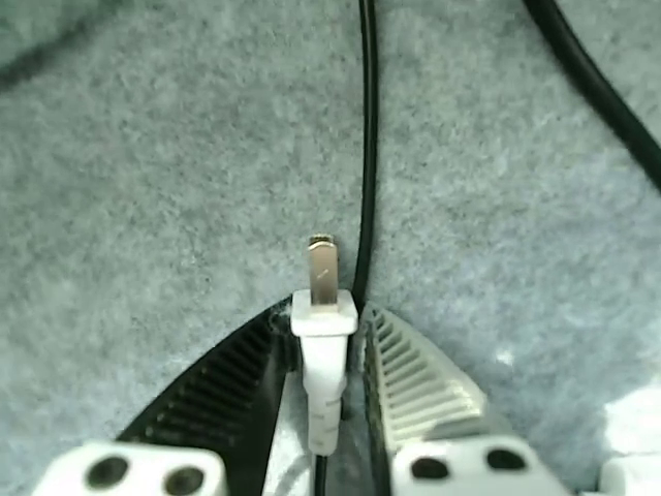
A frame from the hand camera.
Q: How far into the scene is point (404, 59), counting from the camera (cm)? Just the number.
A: 11.2
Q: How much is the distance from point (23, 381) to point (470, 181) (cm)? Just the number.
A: 13.0
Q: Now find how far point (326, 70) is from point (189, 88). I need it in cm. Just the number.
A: 3.4
